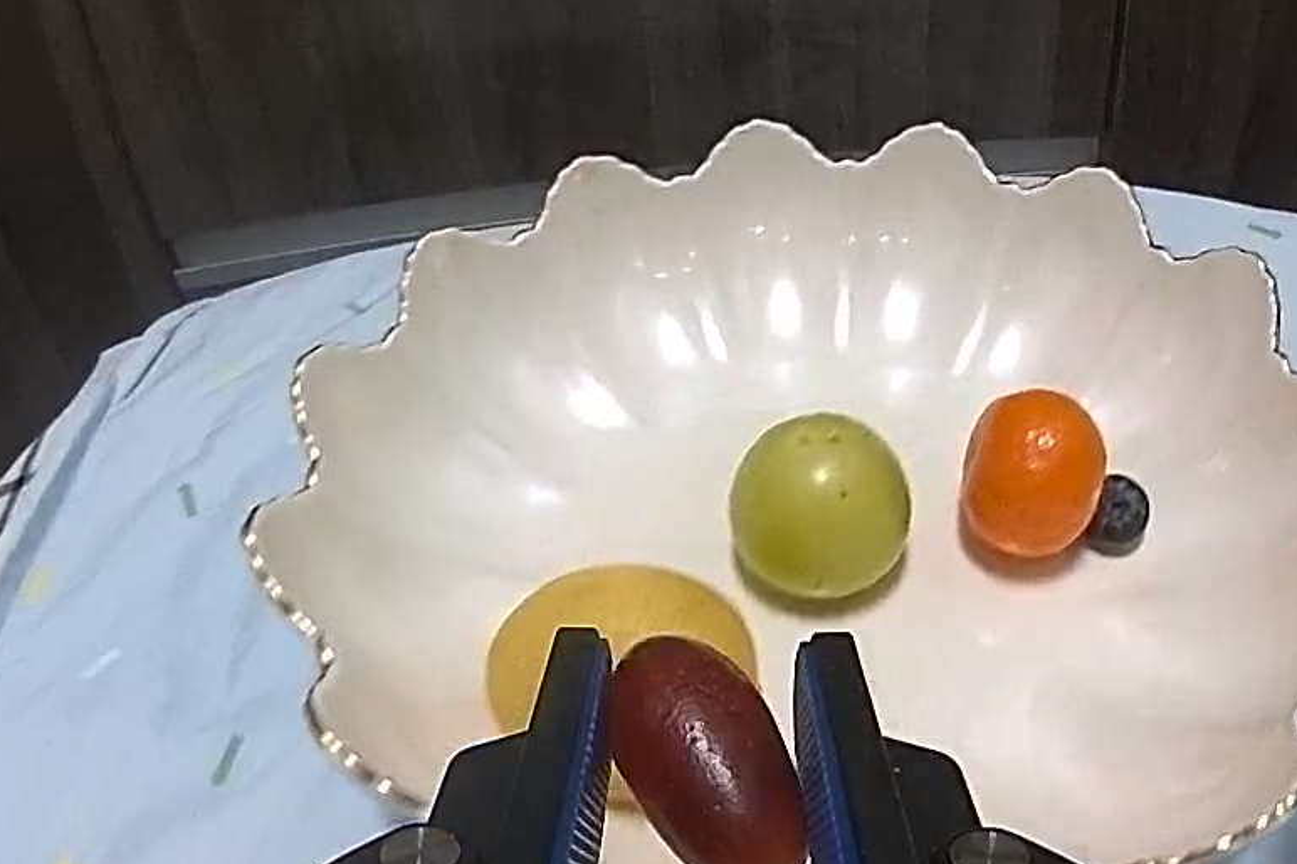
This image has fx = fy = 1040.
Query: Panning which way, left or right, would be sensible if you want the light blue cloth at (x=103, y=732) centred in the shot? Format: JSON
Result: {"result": "left"}
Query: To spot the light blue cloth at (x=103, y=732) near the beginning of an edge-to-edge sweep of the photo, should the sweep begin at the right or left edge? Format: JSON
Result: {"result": "left"}
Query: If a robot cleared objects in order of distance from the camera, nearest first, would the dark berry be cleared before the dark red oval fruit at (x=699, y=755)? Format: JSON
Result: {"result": "no"}
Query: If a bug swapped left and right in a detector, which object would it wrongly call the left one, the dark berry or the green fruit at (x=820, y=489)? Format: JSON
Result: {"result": "the dark berry"}
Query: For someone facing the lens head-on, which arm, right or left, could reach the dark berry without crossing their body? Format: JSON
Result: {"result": "left"}
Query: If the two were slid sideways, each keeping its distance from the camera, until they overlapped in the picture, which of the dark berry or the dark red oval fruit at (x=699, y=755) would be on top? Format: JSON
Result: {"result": "the dark red oval fruit"}
